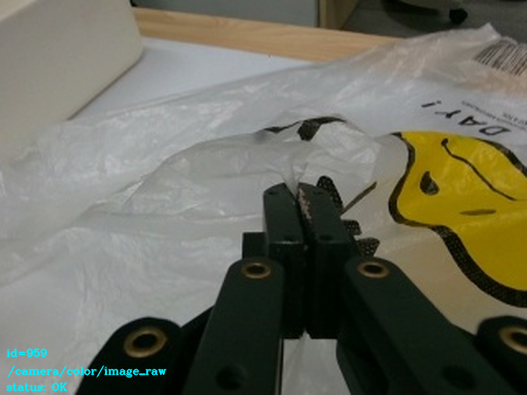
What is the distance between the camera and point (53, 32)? 26.3cm.
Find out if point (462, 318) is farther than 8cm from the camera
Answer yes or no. Yes.
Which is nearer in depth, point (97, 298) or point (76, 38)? Point (97, 298).
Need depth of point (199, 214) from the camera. 19.7cm.
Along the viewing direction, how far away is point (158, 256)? 19.4cm.
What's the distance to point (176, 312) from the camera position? 18.0cm.
